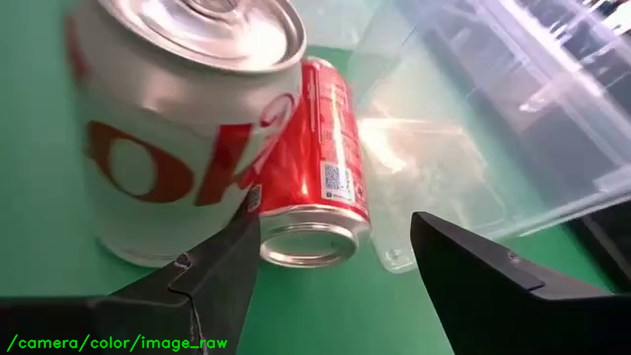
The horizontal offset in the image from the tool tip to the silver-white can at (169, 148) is 47 mm to the left.
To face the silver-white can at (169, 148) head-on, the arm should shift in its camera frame up.
